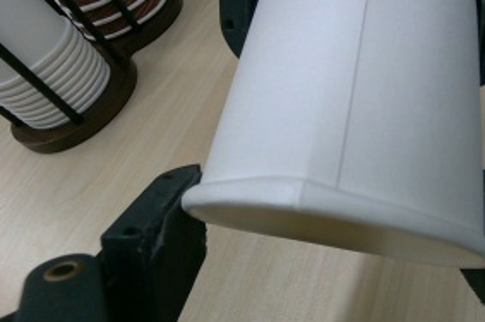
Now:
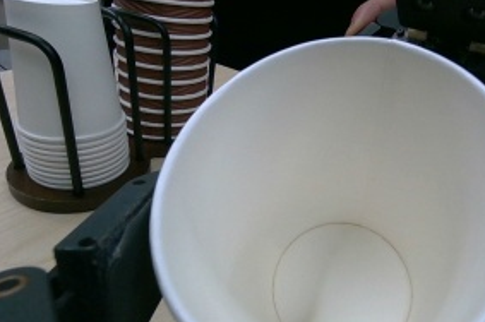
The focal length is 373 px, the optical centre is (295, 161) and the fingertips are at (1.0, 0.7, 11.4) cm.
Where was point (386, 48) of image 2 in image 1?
out of view
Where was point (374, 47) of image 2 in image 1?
out of view
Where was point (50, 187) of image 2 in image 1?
[52, 127]
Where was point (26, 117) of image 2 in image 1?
out of view
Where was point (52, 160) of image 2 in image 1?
[30, 101]
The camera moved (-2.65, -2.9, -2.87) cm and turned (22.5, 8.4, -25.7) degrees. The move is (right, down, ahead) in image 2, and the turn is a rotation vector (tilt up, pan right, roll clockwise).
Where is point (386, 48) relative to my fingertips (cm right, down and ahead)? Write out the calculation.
In image 1: out of view, so can't triangulate
Depth by eye ≈ 8.4 cm
Right of the camera = (x − centre x) × depth ÷ focal length = (386 − 295) × 8.4 ÷ 373 = 2.0 cm
Down from the camera = (y − centre y) × depth ÷ focal length = (48 − 161) × 8.4 ÷ 373 = -2.5 cm
From the fingertips = (right, down, depth) − fingertips = (2.0, -2.5, 8.4) − (1.0, 0.7, 11.4) = (1.0, -3.2, -3.0) cm
Would the fingertips close on that exact spot? no
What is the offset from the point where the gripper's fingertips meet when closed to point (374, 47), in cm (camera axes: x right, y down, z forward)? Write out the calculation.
In image 1: out of view, so can't triangulate
Depth by eye ≈ 8.5 cm
Right of the camera = (x − centre x) × depth ÷ focal length = (374 − 295) × 8.5 ÷ 373 = 1.8 cm
Down from the camera = (y − centre y) × depth ÷ focal length = (47 − 161) × 8.5 ÷ 373 = -2.6 cm
From the fingertips = (right, down, depth) − fingertips = (1.8, -2.6, 8.5) − (1.0, 0.7, 11.4) = (0.8, -3.3, -2.9) cm
Would the fingertips close on that exact spot? no
